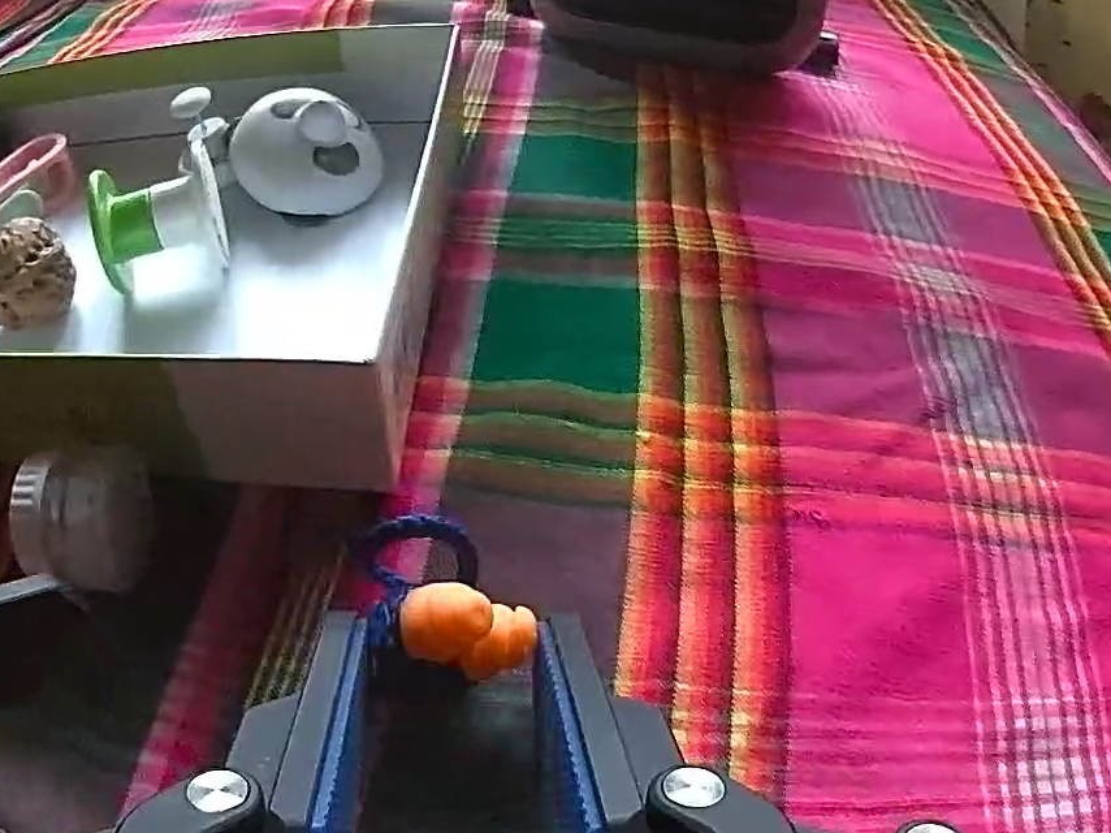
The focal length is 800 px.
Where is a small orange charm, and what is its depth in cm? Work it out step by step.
Pixel: (470, 625)
Edges: (452, 668), (480, 591)
Size in pixels = sqrt((480 - 452)^2 + (668 - 591)^2) = 82 px
Physical size: about 1.2 cm
Depth = focal length * physical size / size in pixels = 800 * 1.2 / 82 = 11.7 cm
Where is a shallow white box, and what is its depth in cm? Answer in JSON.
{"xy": [320, 417], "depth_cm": 13.7}
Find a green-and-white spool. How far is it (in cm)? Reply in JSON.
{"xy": [158, 228], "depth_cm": 18.3}
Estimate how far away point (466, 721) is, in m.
0.124
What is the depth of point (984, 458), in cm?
14.9
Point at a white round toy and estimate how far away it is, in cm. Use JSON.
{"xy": [307, 152], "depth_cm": 20.4}
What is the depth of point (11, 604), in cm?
9.9
